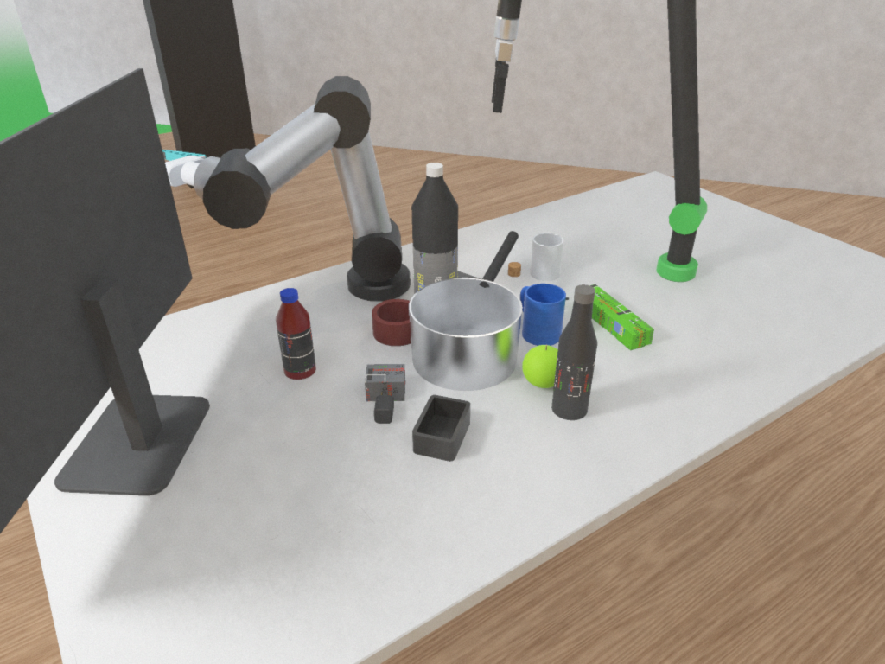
lens-to-spot at pixel (604, 326) distance (meters): 1.34
lens-to-bottle @ (295, 336) distance (meters): 1.16
lens-to-box @ (620, 321) distance (meters): 1.30
